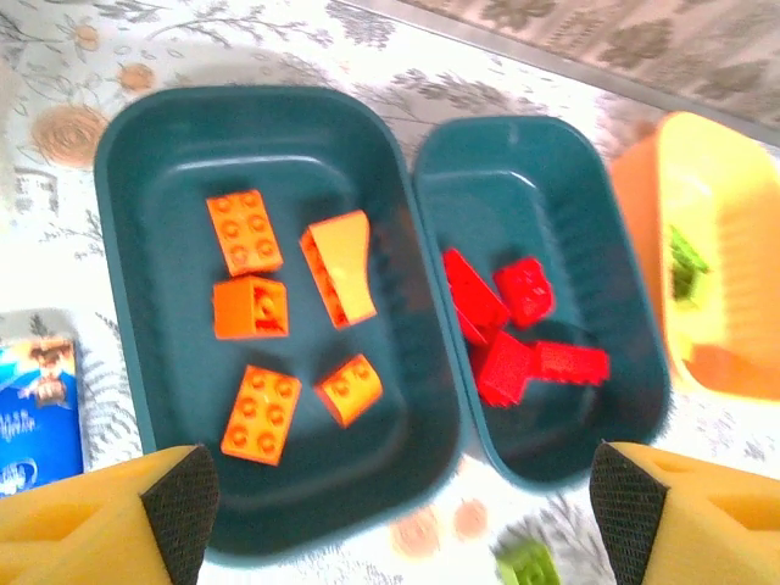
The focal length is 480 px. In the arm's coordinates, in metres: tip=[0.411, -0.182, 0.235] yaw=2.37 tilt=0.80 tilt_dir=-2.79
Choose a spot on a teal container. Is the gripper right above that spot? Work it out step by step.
Teal container: at (512, 183)
Spot straight below the gripper: (263, 434)
Offset right in the picture ≈ 0.193 m
Offset up in the picture ≈ 0.195 m
Picture right, in the arm's axes = (cos(yaw), sin(yaw)) = (cos(2.37), sin(2.37)) = (-0.717, 0.697)
Picture up, in the arm's axes = (-sin(yaw), cos(yaw)) = (-0.697, -0.717)
Move = offset right * picture right + offset up * picture up = 0.193 * (-0.717, 0.697) + 0.195 * (-0.697, -0.717) = (-0.274, -0.005) m
New position = tip + move = (0.411, -0.182) + (-0.274, -0.005) = (0.137, -0.187) m
Distance to move = sqrt((-0.274)^2 + (-0.005)^2) = 0.274 m
Lined up (within 0.02 m)? 0.274 >= 0.02, so no
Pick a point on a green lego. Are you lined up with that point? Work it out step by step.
Green lego: at (527, 563)
Spot straight below the gripper: (263, 434)
Offset right in the picture ≈ 0.175 m
Offset up in the picture ≈ -0.088 m
Picture right, in the arm's axes = (cos(yaw), sin(yaw)) = (cos(2.37), sin(2.37)) = (-0.717, 0.697)
Picture up, in the arm's axes = (-sin(yaw), cos(yaw)) = (-0.697, -0.717)
Move = offset right * picture right + offset up * picture up = 0.175 * (-0.717, 0.697) + (-0.088) * (-0.697, -0.717) = (-0.064, 0.185) m
New position = tip + move = (0.411, -0.182) + (-0.064, 0.185) = (0.347, 0.003) m
Distance to move = sqrt((-0.064)^2 + 0.185^2) = 0.196 m
Lined up (within 0.02 m)? 0.196 >= 0.02, so no
